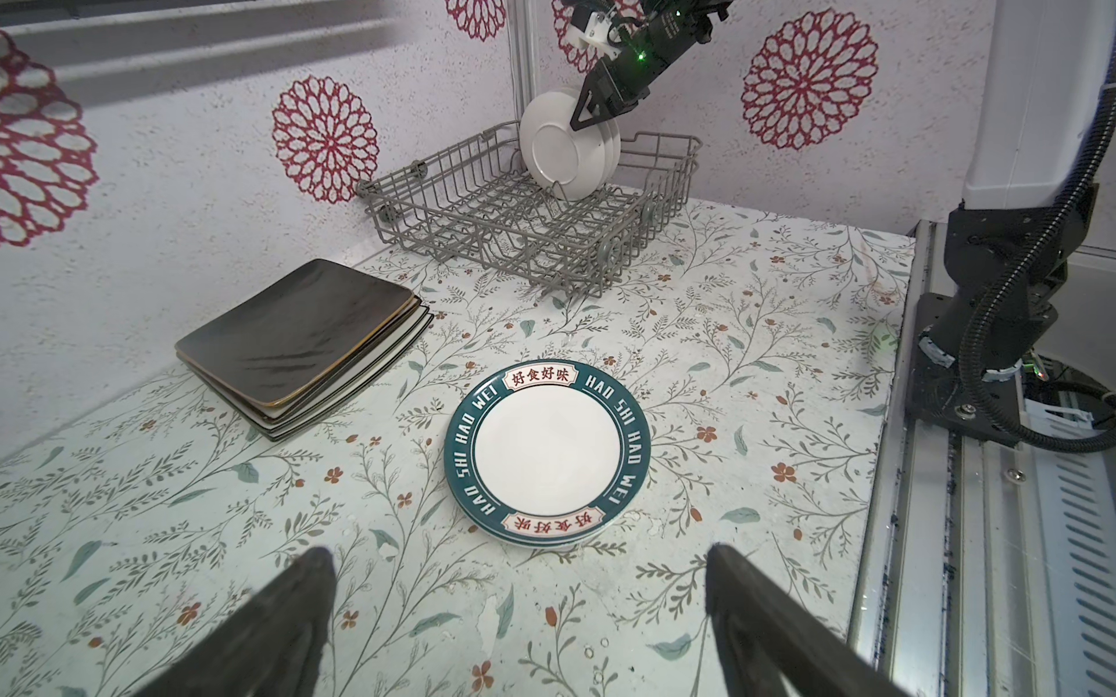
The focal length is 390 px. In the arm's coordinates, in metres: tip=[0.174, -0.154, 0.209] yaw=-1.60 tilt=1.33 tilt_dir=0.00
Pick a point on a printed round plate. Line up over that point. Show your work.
Printed round plate: pixel (547, 446)
Where the gripper would land: below the picture
Offset right in the picture: about 0.003 m
Offset up in the picture: about 0.174 m
Picture right, in the arm's axes = (cos(yaw), sin(yaw)) = (cos(-1.60), sin(-1.60)) = (-0.029, -1.000)
Picture up, in the arm's axes = (-sin(yaw), cos(yaw)) = (1.000, -0.029)
Move = offset right * picture right + offset up * picture up = 0.003 * (-0.029, -1.000) + 0.174 * (1.000, -0.029) = (0.174, -0.008) m
New position = tip + move = (0.174, -0.154) + (0.174, -0.008) = (0.348, -0.162) m
Length of the move = sqrt(0.174^2 + (-0.008)^2) = 0.174 m
Lined up before the move (within 0.02 m)? 0.174 >= 0.02, so no
